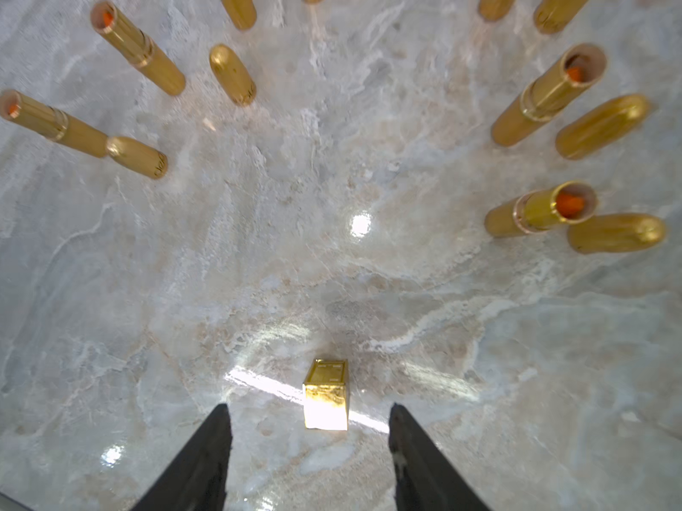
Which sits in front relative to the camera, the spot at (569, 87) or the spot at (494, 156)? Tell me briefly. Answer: Pretty sure it's the spot at (569, 87).
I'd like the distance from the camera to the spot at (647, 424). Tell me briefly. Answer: Approximately 17.4 cm.
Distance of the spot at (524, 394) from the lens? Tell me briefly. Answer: 17.8 cm from the camera.
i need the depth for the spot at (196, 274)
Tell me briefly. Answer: Approximately 19.1 cm.
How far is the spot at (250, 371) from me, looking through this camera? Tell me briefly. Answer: Around 18.8 cm.
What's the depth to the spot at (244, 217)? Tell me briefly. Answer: 19.0 cm or so.
